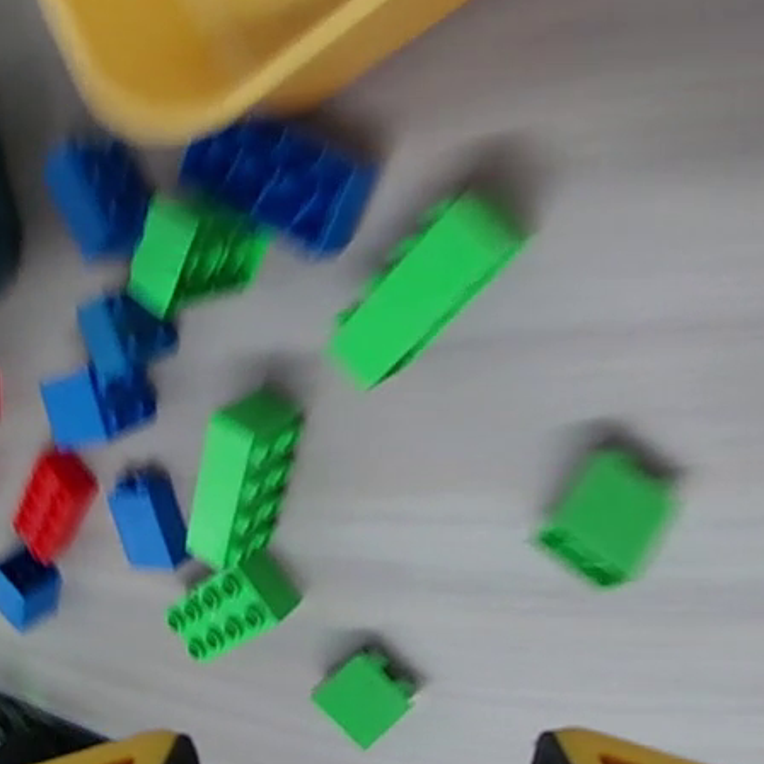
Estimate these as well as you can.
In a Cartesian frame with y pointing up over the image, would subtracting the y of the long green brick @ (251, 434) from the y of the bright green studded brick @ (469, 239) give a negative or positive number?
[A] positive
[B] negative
A
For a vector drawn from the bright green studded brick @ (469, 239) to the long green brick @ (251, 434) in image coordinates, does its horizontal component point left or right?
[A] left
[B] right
A
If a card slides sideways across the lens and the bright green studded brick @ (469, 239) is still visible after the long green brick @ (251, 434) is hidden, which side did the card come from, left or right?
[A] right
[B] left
B
